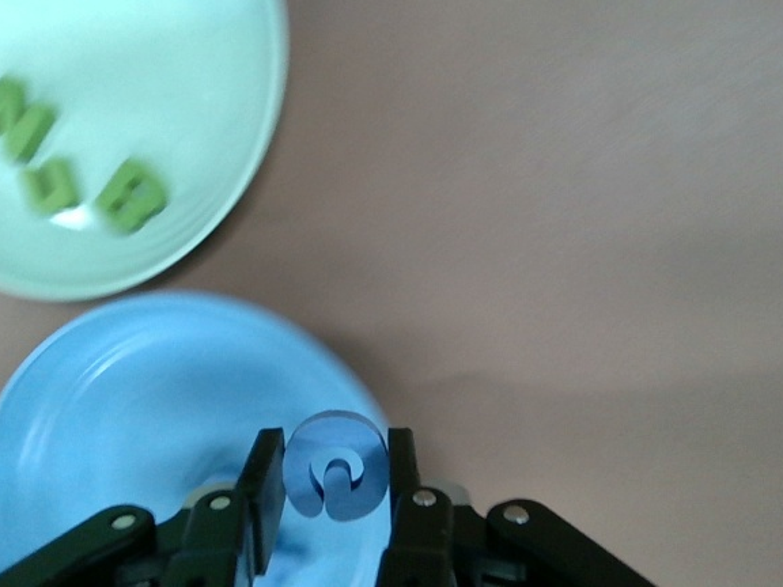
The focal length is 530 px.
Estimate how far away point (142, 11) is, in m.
0.25
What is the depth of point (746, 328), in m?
0.21
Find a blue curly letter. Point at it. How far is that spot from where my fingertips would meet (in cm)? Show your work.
Where the fingertips would meet: at (335, 454), depth ≈ 16.4 cm
Blue curly letter: at (336, 466), depth ≈ 14.6 cm
Ahead = object depth − fingertip depth = 14.6 − 16.4 = -1.8 cm
Right of the fingertips ≈ 0.1 cm
Down from the fingertips ≈ -0.3 cm
Total distance = √(ahead² + right² + down²) = √((-1.8)² + 0.1² + (-0.3)²) = 1.8 cm
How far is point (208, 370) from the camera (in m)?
0.25
